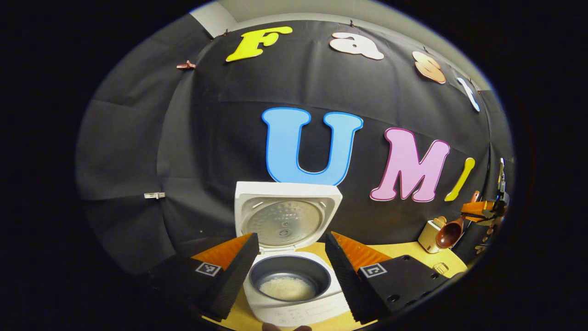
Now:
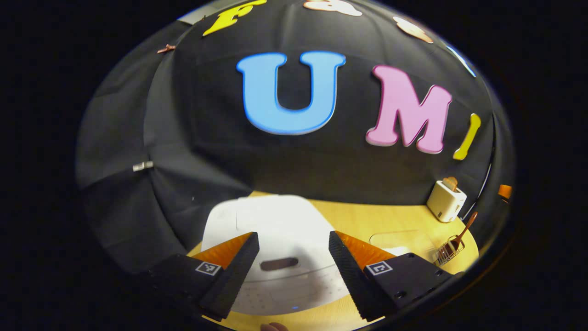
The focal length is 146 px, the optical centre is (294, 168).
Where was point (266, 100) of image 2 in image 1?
[288, 160]
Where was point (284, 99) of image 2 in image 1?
[304, 160]
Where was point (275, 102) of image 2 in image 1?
[296, 163]
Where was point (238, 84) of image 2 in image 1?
[262, 136]
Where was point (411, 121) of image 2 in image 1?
[410, 178]
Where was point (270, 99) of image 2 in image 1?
[291, 159]
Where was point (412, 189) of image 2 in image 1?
[406, 229]
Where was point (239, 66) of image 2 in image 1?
[264, 116]
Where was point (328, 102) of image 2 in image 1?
[342, 167]
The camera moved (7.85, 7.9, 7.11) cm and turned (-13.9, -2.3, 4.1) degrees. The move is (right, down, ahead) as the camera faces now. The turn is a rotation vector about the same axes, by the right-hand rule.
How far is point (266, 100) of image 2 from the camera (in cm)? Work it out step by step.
Match in image 1: (288, 160)
Lens distortion: too large to triangulate
Estimated depth: about 40.8 cm
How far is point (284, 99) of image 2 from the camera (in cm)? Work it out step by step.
Match in image 1: (304, 160)
Lens distortion: too large to triangulate
Estimated depth: about 40.0 cm
